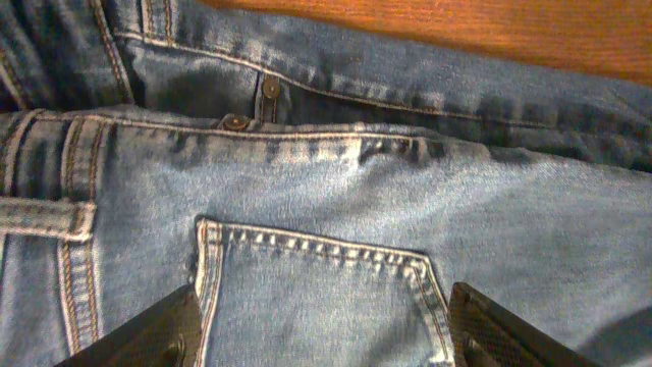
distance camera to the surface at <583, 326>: 0.227 m
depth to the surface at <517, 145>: 0.203 m
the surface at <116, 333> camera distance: 0.066 m
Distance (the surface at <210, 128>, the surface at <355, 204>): 0.077 m
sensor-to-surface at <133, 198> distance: 0.134 m
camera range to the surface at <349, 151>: 0.155 m
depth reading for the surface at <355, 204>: 0.168 m
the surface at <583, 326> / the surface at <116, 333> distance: 0.282 m
